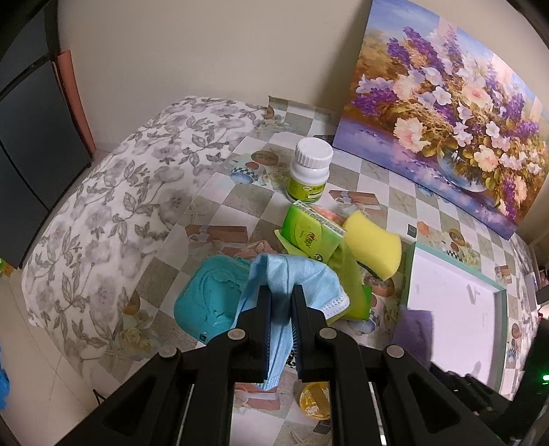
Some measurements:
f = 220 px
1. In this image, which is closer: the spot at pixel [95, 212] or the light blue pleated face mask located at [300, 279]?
The light blue pleated face mask located at [300, 279].
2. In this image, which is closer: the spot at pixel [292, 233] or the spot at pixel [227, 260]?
The spot at pixel [227, 260].
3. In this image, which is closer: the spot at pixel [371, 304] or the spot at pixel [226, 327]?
The spot at pixel [226, 327].
